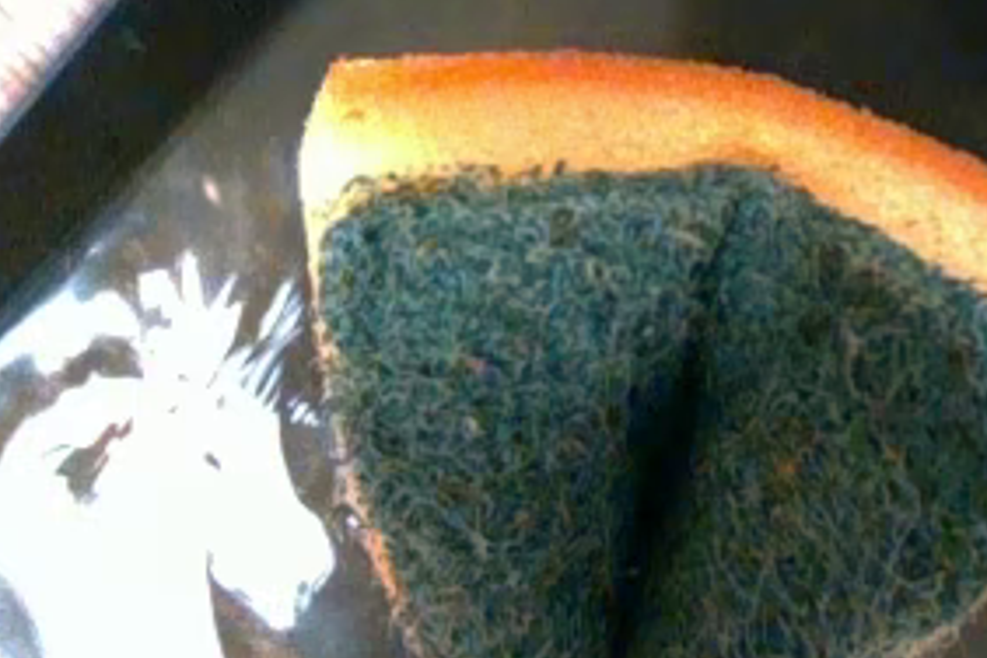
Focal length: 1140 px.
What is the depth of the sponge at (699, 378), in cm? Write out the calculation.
Actual size ~ 4.8 cm
Edge pixels: (439, 57), (922, 652)
Size in pixels = sqrt((922 - 439)**2 + (652 - 57)**2) = 766 px
Depth = focal length * actual size / size in pixels = 1140 * 4.8 / 766 = 7.1 cm
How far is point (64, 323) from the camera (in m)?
0.170
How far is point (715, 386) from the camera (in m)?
0.073
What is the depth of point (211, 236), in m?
0.168
